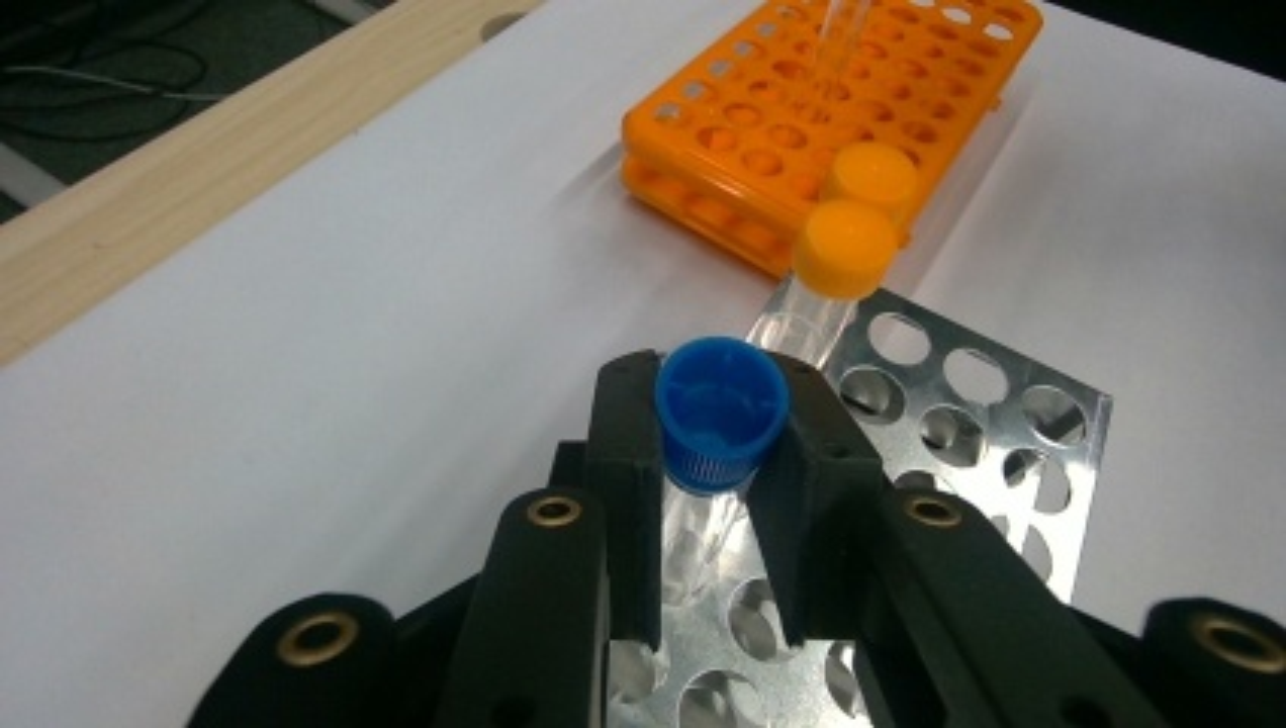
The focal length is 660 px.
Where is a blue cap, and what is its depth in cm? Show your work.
Location: (720, 383)
Edges: (721, 338), (721, 489)
Size in pixels = 489 - 338 = 151 px
True size ≈ 2.1 cm
Depth = focal length × true size / size in pixels = 660 × 2.1 / 151 = 9.2 cm
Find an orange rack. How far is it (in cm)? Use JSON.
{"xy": [738, 131], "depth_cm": 28.0}
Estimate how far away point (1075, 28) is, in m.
0.444
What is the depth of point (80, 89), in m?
1.304
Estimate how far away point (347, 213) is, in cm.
30.0
